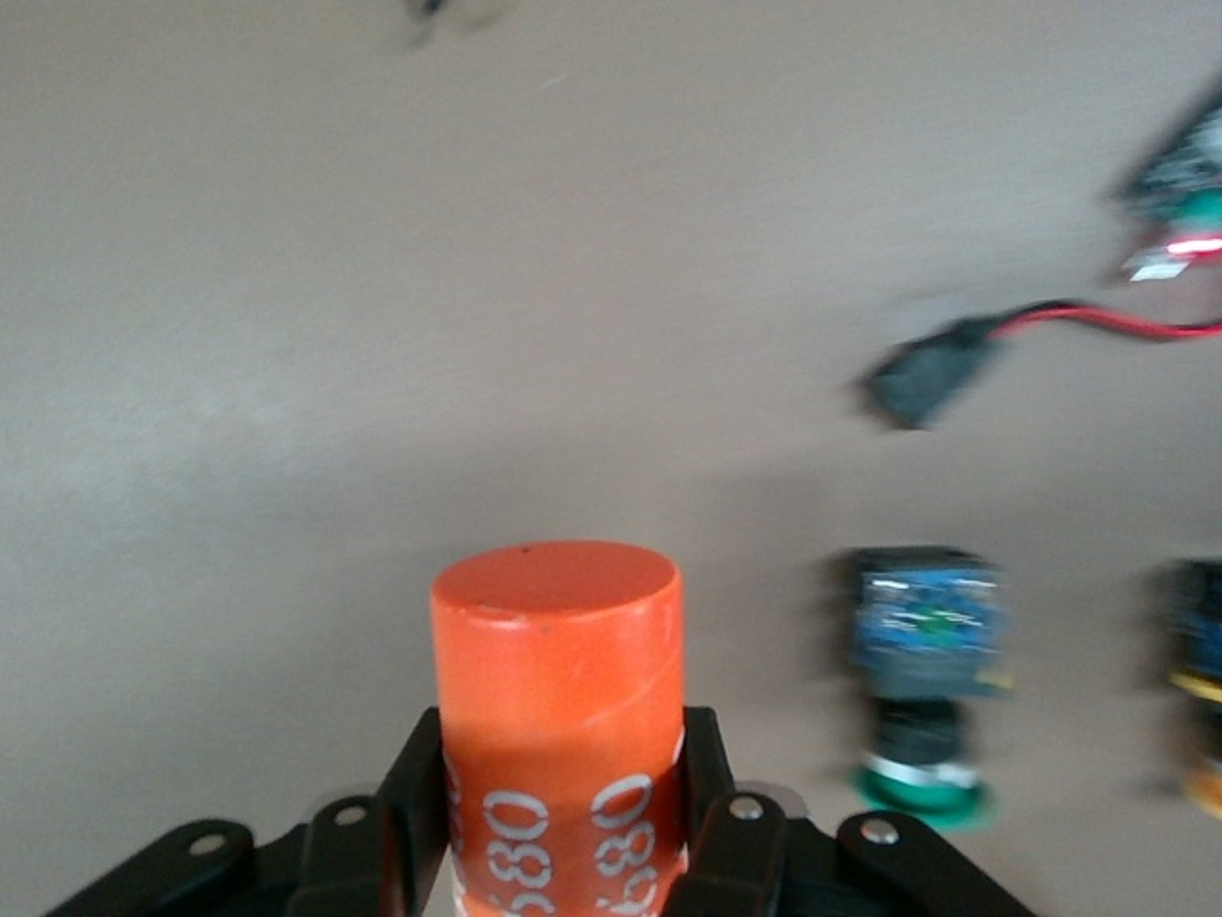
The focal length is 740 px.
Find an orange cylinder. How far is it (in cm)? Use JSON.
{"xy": [558, 635], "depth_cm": 12.4}
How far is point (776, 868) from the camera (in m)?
0.099
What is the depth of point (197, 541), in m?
0.241
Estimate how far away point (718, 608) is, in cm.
23.9
